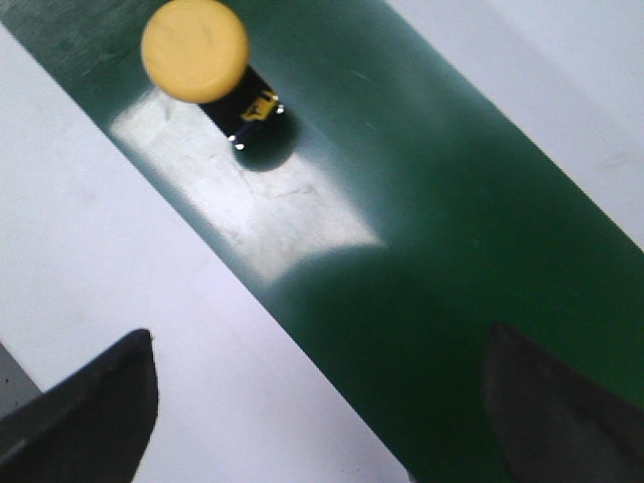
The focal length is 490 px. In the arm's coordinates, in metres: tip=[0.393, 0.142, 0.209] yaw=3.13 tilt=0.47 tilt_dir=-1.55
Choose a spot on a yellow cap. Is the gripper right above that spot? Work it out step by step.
Yellow cap: pixel (195, 49)
Going straight down, the gripper lands at: (333, 324)
Gap right in the image ~ -0.034 m
Gap up in the image ~ 0.082 m
Image right, in the arm's axes = (cos(yaw), sin(yaw)) = (cos(3.13), sin(3.13)) = (-1.000, 0.012)
Image up, in the arm's axes = (-sin(yaw), cos(yaw)) = (-0.012, -1.000)
Move = gap right * image right + gap up * image up = -0.034 * (-1.000, 0.012) + 0.082 * (-0.012, -1.000) = (0.033, -0.082) m
Target = tip + move = (0.393, 0.142) + (0.033, -0.082) = (0.426, 0.060) m
Distance to move = sqrt(0.033**2 + (-0.082)**2) = 0.088 m
Lined up (within 0.02 m)? 0.088 >= 0.02, so no
